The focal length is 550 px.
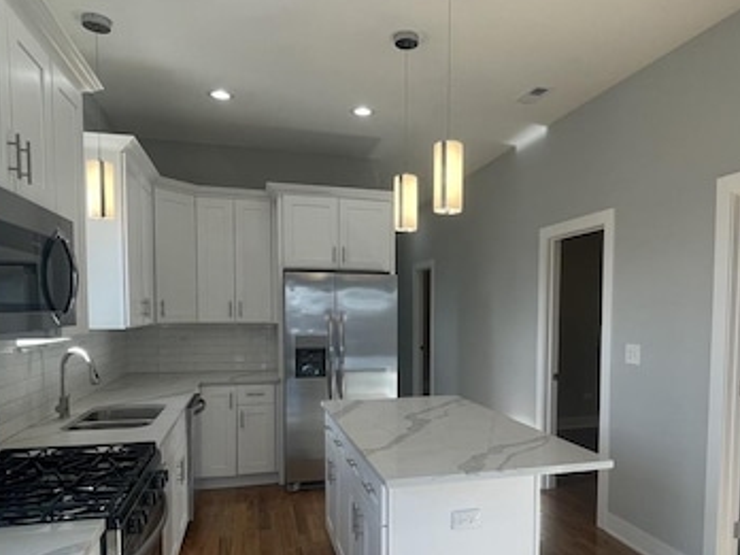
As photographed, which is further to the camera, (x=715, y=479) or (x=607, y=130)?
(x=607, y=130)

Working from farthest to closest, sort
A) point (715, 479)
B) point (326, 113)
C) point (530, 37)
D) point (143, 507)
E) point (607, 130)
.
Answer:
point (326, 113) > point (607, 130) > point (530, 37) > point (715, 479) > point (143, 507)

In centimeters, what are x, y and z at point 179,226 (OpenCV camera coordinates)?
(-145, -35, 446)

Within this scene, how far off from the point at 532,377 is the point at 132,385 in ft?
9.92

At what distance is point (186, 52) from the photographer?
3.32m

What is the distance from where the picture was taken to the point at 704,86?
279 centimetres

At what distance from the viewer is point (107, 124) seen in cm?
456

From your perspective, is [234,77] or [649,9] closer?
[649,9]

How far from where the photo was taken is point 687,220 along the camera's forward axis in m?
2.85

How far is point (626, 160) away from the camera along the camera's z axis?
3.37m

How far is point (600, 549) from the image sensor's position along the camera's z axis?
305 centimetres

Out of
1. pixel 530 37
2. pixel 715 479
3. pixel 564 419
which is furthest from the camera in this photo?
pixel 564 419

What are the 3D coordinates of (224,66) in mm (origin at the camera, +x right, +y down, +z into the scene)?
(-836, -1208, 3496)

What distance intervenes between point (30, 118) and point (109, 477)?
46.6 inches

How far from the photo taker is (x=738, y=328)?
254 centimetres

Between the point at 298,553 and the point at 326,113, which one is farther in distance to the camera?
the point at 326,113

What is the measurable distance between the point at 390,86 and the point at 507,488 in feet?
8.75

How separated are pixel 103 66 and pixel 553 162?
10.1 feet

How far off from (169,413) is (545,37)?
2836 millimetres

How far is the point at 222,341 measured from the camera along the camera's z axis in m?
4.85

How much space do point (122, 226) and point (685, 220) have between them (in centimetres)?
323

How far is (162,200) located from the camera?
4363mm

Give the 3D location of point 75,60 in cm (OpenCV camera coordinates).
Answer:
(-110, -80, 230)
